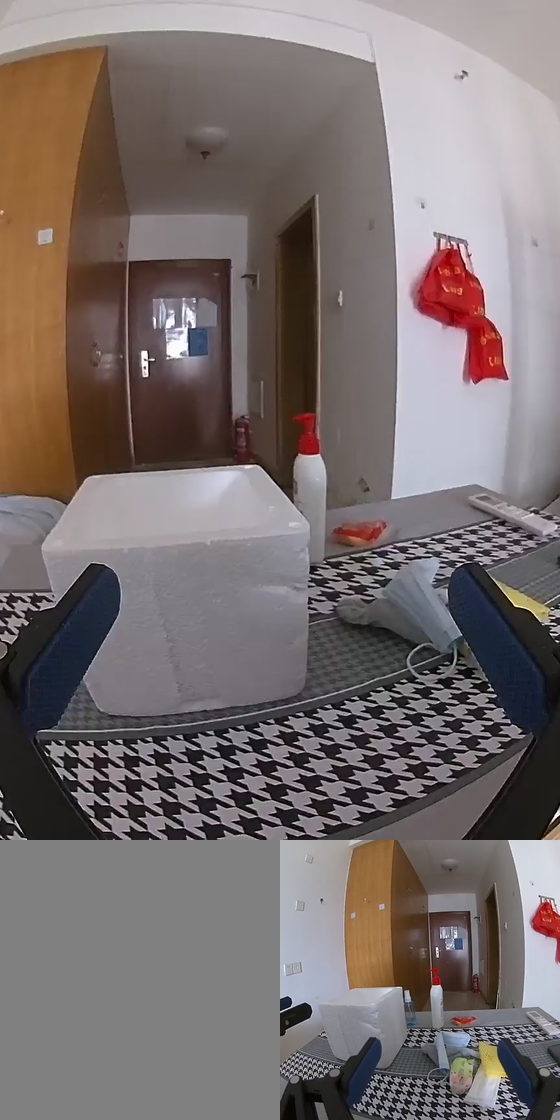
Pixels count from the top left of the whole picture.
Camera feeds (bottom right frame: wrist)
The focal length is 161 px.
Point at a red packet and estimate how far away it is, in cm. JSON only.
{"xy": [463, 1020], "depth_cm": 54.8}
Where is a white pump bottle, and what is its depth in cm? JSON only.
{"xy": [437, 1004], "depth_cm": 51.4}
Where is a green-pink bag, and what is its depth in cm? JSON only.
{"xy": [461, 1072], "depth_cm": 29.3}
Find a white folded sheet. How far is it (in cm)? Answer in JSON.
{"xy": [484, 1089], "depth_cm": 25.1}
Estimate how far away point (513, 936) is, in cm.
153.3
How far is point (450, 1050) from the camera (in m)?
0.383
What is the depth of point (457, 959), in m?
3.909
